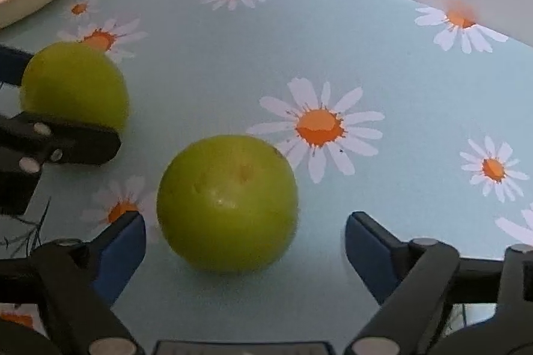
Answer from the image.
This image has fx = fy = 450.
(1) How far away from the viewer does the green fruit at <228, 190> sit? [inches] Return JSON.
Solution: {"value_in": 5.7}
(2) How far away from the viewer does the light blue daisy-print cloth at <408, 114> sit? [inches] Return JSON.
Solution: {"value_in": 8.6}
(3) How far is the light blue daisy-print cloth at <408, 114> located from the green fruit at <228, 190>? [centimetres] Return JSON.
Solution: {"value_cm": 11.8}
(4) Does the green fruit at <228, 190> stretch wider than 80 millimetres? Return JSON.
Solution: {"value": false}
